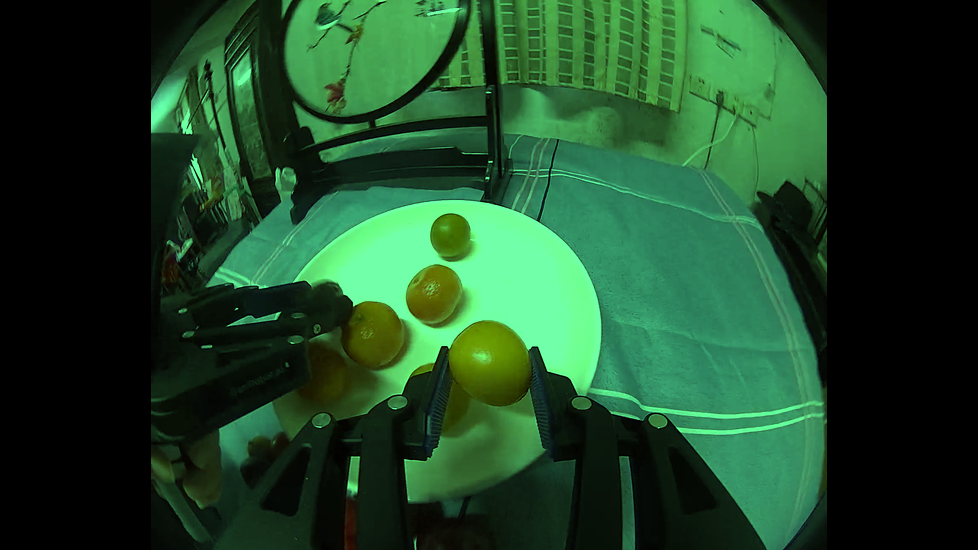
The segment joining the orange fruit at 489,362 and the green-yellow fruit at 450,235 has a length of 0.146 meters.
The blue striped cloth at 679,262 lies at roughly 0.226 meters from the camera.
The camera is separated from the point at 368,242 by 0.245 meters.
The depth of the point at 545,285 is 0.198 meters.
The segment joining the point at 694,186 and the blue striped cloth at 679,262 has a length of 0.258 meters.
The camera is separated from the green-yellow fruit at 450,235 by 0.218 meters.
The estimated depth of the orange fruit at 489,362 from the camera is 0.096 meters.
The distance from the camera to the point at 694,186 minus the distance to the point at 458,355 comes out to 0.237 meters.
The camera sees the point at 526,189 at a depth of 0.332 meters.
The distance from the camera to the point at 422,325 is 0.193 meters.
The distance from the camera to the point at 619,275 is 0.222 meters.
